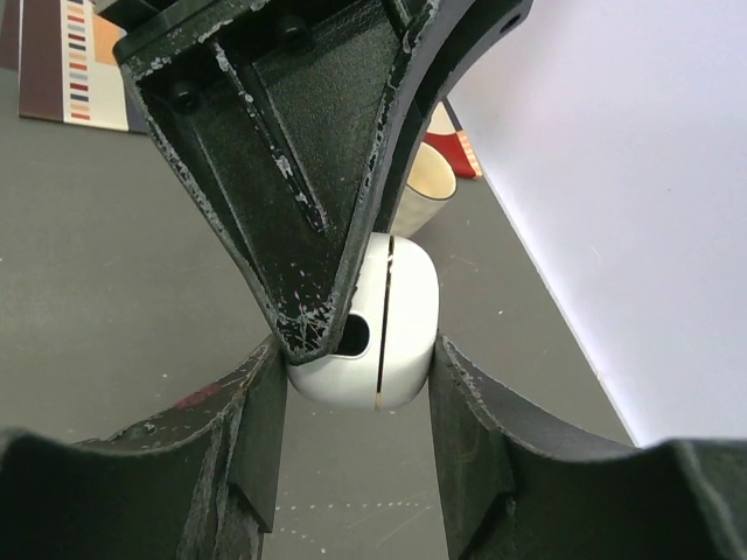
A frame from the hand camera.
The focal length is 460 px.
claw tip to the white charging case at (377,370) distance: 0.023 meters.
